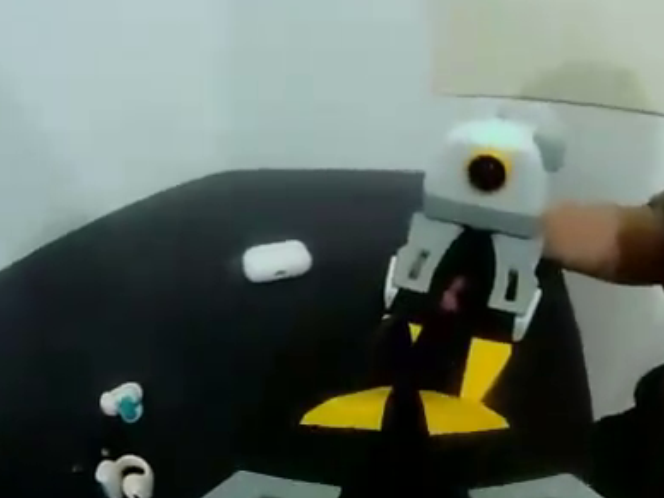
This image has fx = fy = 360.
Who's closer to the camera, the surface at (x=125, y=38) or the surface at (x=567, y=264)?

surface at (x=567, y=264)

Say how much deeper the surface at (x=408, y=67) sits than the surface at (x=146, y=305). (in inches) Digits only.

13.0

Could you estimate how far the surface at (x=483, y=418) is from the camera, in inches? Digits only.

3.2

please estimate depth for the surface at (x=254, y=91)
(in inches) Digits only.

29.8

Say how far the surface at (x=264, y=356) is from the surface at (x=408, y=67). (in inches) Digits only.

23.2

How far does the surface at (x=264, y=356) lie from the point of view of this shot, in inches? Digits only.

8.4

